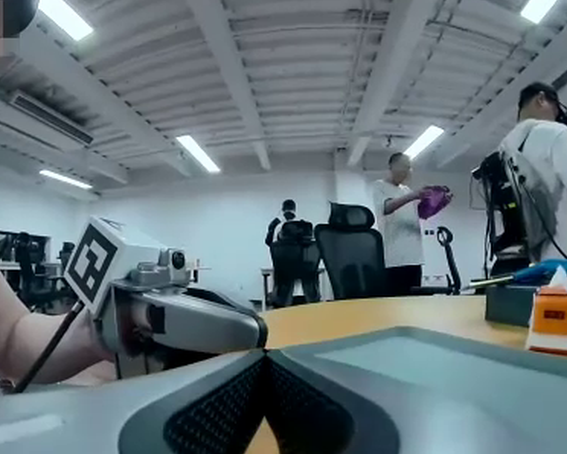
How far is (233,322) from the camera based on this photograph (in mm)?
127

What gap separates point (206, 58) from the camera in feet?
6.827

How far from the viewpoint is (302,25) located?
5.779ft

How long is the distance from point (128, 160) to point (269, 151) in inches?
112.64

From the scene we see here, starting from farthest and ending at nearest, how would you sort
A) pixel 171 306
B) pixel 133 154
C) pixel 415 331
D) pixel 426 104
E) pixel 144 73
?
pixel 133 154 > pixel 426 104 > pixel 144 73 > pixel 415 331 > pixel 171 306

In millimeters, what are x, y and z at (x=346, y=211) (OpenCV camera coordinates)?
(374, -96, 1345)

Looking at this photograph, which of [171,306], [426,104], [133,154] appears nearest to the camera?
[171,306]

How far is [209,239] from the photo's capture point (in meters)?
4.281

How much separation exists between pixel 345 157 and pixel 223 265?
3.153 meters

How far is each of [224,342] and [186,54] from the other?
2799 mm

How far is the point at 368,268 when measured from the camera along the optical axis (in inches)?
50.30

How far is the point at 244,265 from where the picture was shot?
13.778ft

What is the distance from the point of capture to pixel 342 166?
172.09 inches

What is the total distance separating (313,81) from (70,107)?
325.9 centimetres

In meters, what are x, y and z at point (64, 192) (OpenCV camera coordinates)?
(-4.819, -0.828, 3.859)

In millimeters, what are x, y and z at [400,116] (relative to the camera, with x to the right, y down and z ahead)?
(1791, -1696, 3184)

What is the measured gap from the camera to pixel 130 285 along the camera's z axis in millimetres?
148

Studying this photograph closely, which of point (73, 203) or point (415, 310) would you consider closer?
point (415, 310)

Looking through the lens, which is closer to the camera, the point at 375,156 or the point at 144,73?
the point at 144,73

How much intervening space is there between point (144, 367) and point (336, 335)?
295 mm

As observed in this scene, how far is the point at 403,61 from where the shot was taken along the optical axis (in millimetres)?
1811

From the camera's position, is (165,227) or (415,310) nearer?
(415,310)

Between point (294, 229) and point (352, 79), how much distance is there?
6.398 feet
